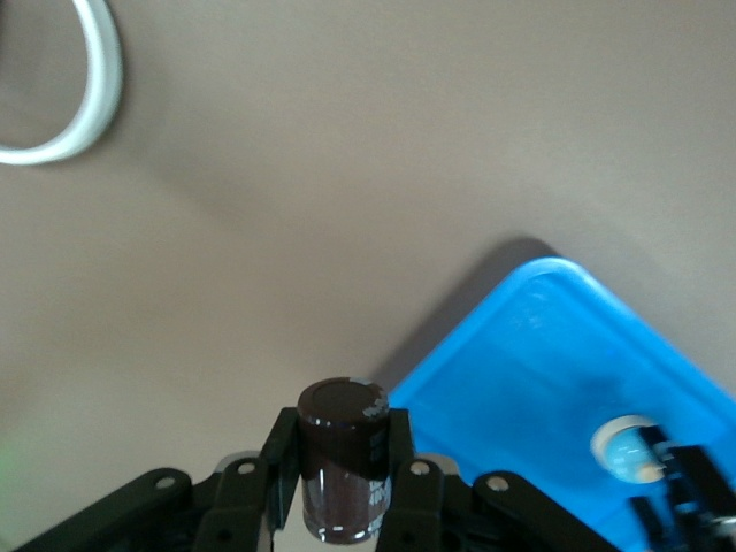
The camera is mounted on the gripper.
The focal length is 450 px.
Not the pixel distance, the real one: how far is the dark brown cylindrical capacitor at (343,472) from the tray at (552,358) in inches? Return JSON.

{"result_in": 12.5}

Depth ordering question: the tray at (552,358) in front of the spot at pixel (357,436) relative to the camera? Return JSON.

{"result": false}

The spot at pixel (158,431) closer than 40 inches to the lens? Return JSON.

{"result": true}

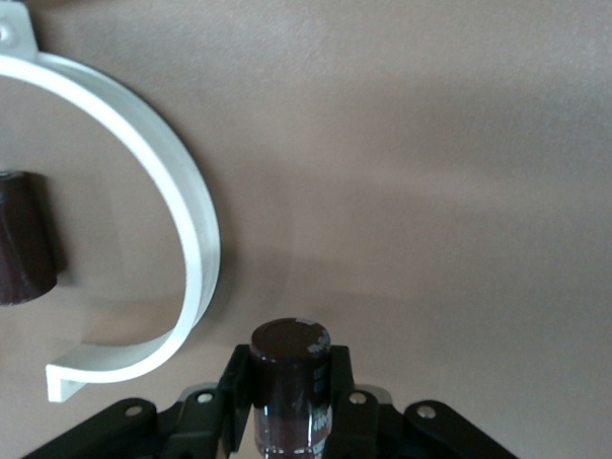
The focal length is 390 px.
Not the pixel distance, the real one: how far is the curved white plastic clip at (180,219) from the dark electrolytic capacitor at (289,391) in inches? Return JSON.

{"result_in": 3.2}

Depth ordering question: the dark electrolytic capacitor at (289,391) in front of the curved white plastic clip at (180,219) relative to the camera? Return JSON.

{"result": true}

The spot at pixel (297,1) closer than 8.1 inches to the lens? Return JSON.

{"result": true}

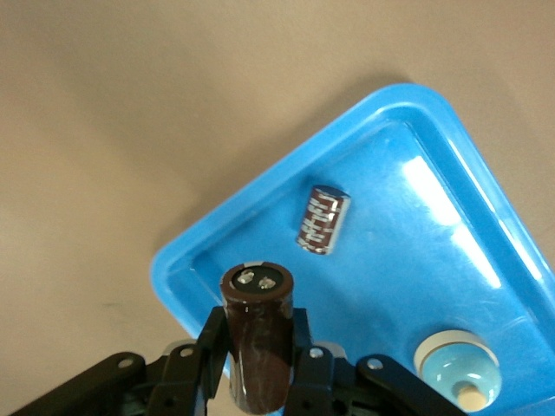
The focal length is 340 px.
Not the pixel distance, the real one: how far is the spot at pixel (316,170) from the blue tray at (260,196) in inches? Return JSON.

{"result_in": 1.9}

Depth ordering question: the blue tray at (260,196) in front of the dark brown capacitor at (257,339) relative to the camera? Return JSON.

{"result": false}

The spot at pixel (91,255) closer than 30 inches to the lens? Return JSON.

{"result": true}

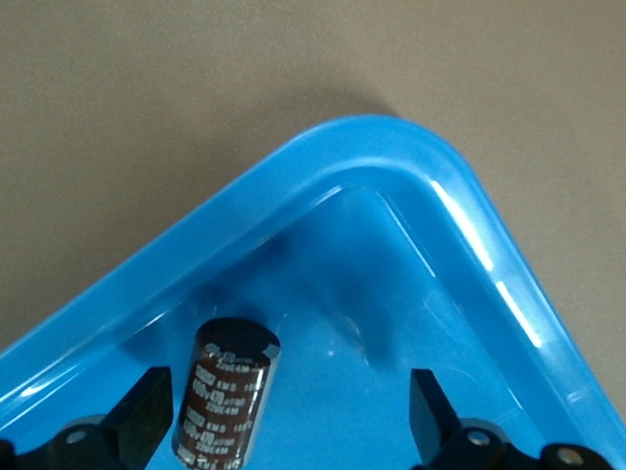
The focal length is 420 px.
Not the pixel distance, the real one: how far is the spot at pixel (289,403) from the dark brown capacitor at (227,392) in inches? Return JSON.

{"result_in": 1.7}

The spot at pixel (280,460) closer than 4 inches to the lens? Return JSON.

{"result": false}

